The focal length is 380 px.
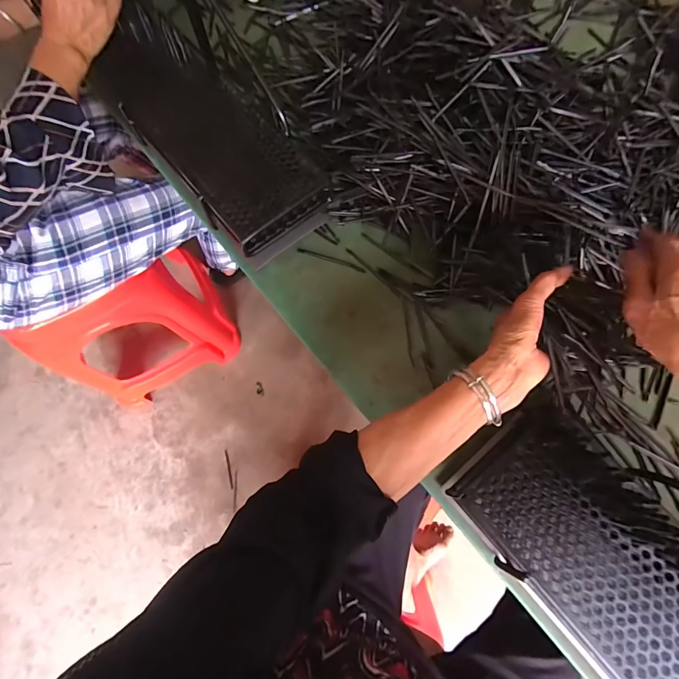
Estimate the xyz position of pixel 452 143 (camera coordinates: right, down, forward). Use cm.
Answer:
(15.6, -26.9, 51.7)

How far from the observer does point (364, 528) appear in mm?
294

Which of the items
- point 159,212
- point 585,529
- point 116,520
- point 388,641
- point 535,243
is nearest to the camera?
point 585,529

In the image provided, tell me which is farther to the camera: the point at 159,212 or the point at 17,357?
the point at 17,357

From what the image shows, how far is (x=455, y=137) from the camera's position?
0.52m

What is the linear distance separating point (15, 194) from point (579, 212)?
2.286 ft

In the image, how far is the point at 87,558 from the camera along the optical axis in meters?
1.03

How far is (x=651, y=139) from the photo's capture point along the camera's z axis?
0.50 metres

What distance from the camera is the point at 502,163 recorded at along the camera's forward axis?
19.23 inches

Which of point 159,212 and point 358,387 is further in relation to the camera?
point 159,212

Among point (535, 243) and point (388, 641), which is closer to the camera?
point (388, 641)

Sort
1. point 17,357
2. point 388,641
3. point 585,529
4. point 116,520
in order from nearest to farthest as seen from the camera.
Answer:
point 585,529 < point 388,641 < point 116,520 < point 17,357

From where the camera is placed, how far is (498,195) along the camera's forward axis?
0.49 m

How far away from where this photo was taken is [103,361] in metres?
1.19

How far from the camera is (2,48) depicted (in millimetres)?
665

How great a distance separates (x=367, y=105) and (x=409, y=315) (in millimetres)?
303

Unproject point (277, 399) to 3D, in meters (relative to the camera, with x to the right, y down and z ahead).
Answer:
(-0.184, 0.176, 1.109)

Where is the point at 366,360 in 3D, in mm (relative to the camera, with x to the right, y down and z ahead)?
(37, 29, 513)

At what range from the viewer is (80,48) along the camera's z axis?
1.605 feet

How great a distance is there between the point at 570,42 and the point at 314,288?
66.8 centimetres

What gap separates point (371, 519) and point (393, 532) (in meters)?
0.26

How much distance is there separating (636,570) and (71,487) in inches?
50.44

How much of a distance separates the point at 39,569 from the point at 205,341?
766 mm
